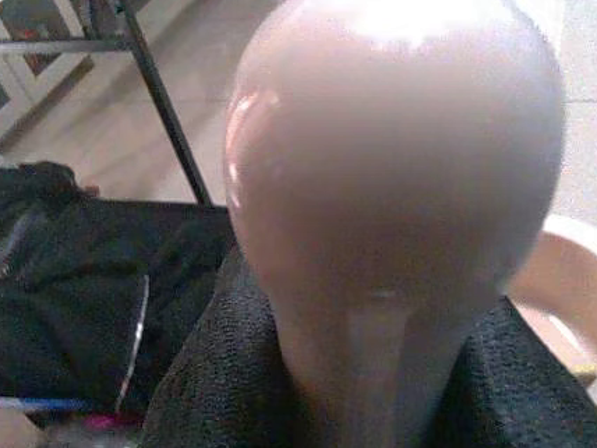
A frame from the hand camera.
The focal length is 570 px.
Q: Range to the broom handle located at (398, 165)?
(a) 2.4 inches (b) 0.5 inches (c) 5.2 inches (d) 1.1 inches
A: (a) 2.4 inches
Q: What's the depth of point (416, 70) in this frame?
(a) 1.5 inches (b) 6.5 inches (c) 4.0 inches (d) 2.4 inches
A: (d) 2.4 inches
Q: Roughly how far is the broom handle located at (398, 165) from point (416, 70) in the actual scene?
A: 0.4 inches
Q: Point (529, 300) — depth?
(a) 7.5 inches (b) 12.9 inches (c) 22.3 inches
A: (c) 22.3 inches
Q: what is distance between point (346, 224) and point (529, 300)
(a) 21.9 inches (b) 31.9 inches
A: (a) 21.9 inches
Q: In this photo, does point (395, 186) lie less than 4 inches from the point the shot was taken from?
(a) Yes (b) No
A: (a) Yes
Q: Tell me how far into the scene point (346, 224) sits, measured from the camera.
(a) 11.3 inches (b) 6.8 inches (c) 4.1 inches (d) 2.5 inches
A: (d) 2.5 inches
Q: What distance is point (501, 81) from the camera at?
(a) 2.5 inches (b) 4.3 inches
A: (a) 2.5 inches
